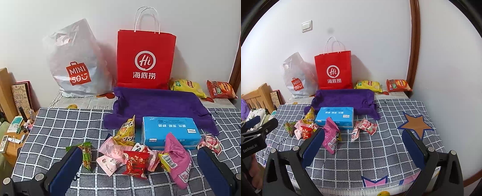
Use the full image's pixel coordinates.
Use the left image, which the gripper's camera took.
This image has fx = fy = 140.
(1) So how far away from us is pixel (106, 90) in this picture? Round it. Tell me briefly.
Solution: 24 inches or so.
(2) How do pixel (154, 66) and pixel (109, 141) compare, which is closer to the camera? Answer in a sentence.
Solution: Pixel (109, 141) is closest.
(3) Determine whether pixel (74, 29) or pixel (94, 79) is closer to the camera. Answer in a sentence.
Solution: Pixel (74, 29) is nearer.
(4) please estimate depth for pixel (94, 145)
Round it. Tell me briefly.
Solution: 14 inches, roughly.
